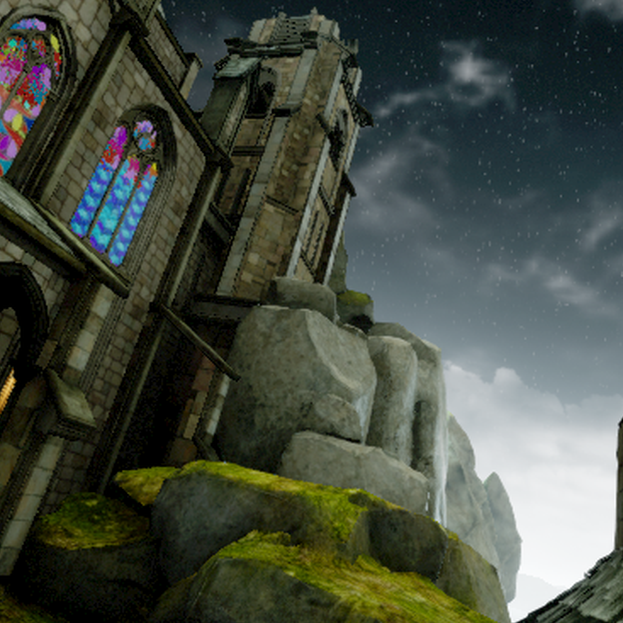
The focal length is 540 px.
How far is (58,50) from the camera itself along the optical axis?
1336cm

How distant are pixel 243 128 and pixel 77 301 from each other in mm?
16543

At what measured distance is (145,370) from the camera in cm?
1707

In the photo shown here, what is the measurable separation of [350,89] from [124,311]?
58.4 ft

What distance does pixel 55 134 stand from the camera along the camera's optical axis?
13.2m

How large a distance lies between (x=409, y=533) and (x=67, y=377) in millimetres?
7116

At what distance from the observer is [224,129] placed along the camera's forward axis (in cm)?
2030

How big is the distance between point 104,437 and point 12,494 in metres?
7.07

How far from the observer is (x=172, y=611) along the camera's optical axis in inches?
339

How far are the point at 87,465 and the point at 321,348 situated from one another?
797 centimetres

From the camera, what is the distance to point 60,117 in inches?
528

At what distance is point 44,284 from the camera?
10.3 meters

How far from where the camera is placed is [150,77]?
644 inches

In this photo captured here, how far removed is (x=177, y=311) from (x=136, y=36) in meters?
9.24

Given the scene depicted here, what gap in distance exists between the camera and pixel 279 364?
1774 centimetres

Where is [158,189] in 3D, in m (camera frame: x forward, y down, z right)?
(17.97, -4.17, -5.19)

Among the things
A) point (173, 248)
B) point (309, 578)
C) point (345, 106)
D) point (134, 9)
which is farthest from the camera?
point (345, 106)

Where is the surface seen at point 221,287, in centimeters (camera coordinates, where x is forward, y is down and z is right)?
(2079, -97, -351)

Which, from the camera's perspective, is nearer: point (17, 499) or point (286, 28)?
point (17, 499)

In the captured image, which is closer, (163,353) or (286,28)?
(163,353)

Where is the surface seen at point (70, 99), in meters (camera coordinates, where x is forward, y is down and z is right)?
(13.62, -5.54, -6.28)

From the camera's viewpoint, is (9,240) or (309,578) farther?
(9,240)

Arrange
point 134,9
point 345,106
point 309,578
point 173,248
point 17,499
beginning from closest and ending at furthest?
point 309,578 → point 17,499 → point 134,9 → point 173,248 → point 345,106
